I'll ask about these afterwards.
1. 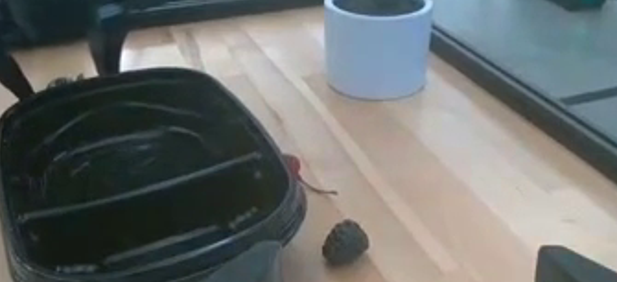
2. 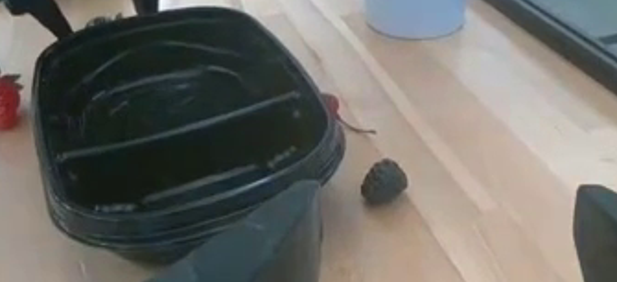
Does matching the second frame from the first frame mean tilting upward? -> no
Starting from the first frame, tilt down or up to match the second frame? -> down
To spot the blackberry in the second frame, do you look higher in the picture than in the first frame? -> yes
